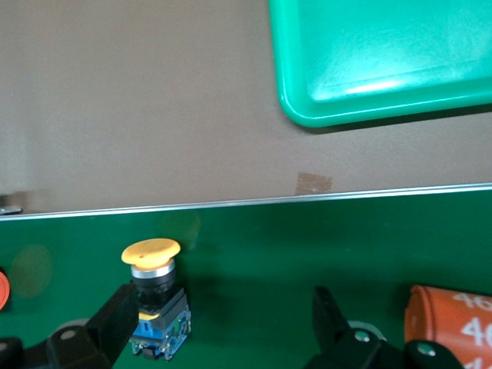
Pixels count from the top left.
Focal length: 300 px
(1) When the wrist drifts left in the image from above the orange cylinder at <451, 318>, is it going away from or toward the yellow button at <149, 254>?
Solution: toward
(2) Which side should I shove the green tray at <356, 61> from, right or left, so it slides out of the frame across the closer side edge?
Solution: left
(3) If something were placed exactly halfway between the orange cylinder at <451, 318> and the yellow button at <149, 254>, would it appear to the right of the orange cylinder at <451, 318>?
Solution: no
